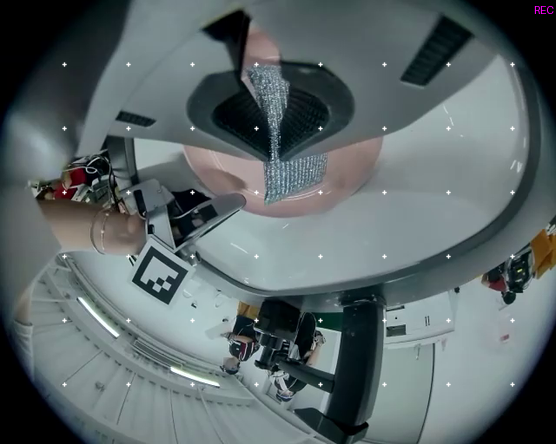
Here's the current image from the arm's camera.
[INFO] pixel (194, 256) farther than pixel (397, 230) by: 6.8 centimeters
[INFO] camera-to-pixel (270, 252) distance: 27.2 centimeters
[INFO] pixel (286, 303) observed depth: 24.0 centimeters
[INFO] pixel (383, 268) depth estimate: 11.2 centimeters
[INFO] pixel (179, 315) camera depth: 281.6 centimeters
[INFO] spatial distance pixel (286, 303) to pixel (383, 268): 19.6 centimeters
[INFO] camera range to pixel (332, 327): 151.6 centimeters
